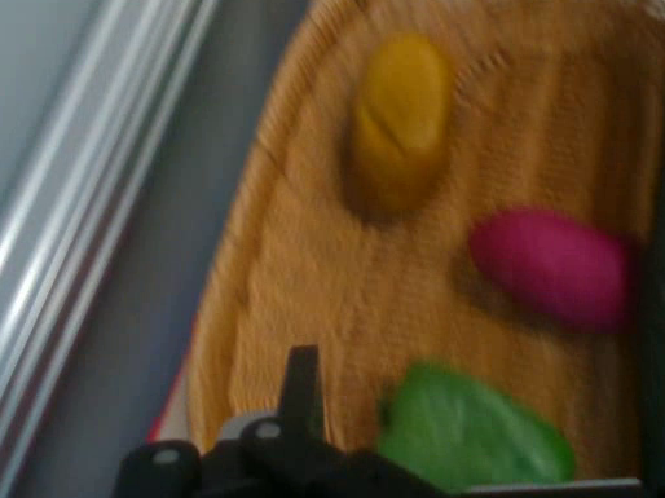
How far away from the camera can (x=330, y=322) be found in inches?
15.01

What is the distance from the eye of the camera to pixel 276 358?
36.7cm

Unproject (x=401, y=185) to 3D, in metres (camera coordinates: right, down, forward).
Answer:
(0.033, -0.030, 0.373)

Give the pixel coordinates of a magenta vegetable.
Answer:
[554,267]

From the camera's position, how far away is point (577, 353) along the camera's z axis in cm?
35.1

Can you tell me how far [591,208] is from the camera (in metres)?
0.37

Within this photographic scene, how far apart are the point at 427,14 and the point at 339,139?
0.276 feet

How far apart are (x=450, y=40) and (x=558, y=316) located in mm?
162

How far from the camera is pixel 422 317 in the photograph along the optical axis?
375 millimetres

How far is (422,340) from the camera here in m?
0.37

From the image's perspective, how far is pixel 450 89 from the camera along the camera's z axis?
1.261ft

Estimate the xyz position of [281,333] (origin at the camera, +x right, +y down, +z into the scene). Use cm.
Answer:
(-2.4, 4.0, 37.3)

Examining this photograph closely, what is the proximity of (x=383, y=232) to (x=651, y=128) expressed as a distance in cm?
13.8

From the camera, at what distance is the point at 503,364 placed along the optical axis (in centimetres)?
35.8
